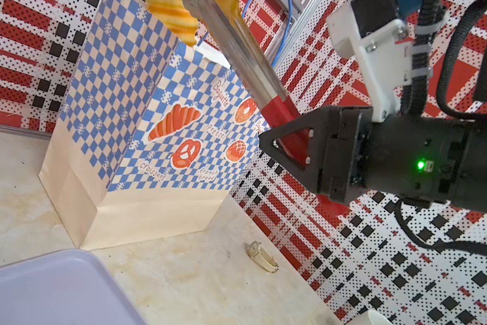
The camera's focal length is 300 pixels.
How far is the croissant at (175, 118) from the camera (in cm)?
35.3
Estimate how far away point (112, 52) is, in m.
0.34
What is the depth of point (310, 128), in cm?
24.3
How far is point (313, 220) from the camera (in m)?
0.75
